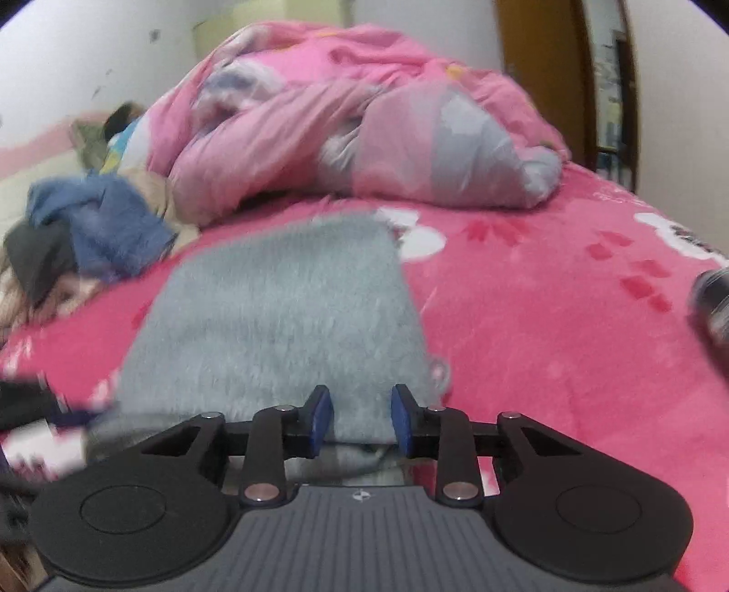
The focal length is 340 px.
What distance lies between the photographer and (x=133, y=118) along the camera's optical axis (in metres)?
0.966

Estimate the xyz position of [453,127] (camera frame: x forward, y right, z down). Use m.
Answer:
(0.475, 0.146, -0.298)

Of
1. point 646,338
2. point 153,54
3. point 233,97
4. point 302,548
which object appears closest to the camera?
point 302,548

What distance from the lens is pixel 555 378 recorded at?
7.91 inches

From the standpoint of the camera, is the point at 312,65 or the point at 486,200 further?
the point at 312,65

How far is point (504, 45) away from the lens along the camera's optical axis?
143.3 cm

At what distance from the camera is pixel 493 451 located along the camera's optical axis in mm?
86

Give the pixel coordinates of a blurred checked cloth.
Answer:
(716,301)

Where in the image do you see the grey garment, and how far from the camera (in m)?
[283, 319], 0.189 m

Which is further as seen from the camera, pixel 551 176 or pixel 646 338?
pixel 551 176

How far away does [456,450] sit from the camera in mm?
73

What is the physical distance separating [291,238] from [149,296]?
0.301 meters

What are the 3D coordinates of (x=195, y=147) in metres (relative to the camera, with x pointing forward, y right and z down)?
(0.635, -0.374, -0.373)

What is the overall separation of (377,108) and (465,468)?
643mm

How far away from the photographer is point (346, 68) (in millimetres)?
720

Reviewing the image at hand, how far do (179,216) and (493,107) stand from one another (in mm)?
808

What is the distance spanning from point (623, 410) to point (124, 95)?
2.130m

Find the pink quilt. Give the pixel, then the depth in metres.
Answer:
(365,128), 0.573 metres

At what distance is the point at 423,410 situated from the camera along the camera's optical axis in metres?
0.101

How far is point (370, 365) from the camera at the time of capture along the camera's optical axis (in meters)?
0.150
